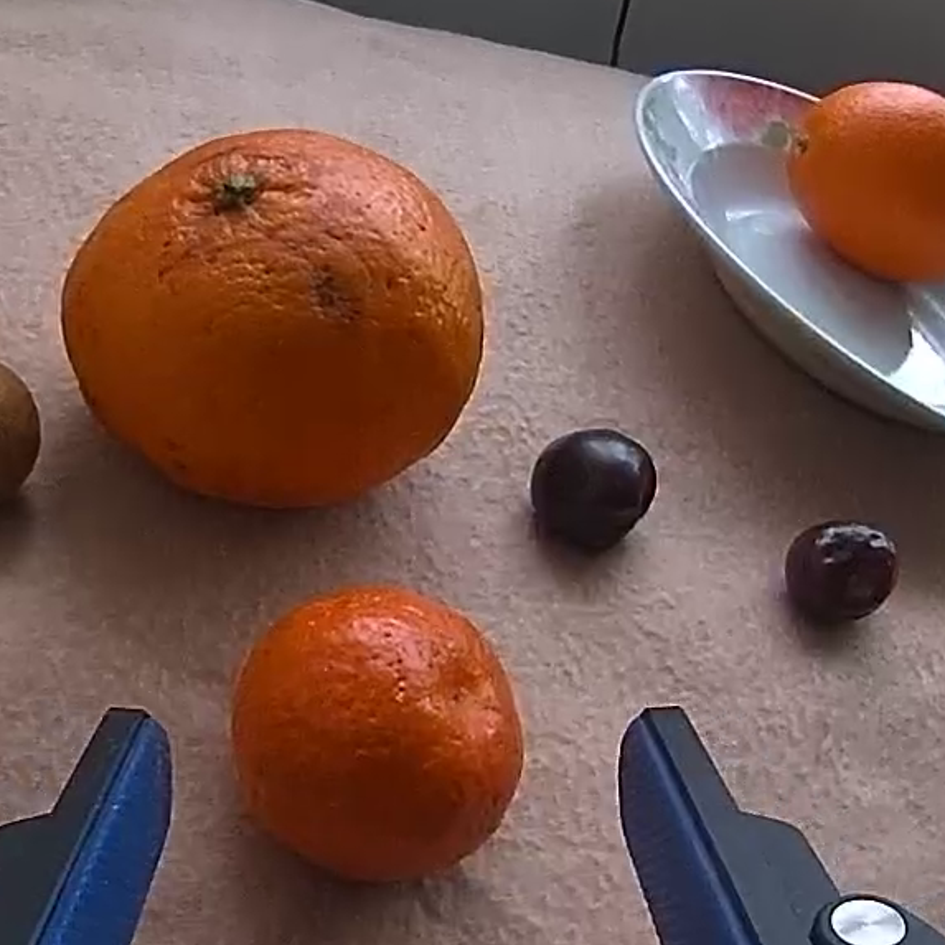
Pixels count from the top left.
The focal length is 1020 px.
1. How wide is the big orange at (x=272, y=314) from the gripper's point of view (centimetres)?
6.7cm
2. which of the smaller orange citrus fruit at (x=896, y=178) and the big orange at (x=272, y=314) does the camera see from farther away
The smaller orange citrus fruit
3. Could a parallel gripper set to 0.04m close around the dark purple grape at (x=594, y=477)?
Yes
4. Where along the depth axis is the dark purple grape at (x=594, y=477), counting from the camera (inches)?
7.4in
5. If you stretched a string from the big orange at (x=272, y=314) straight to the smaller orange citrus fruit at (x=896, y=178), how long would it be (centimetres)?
21.6cm
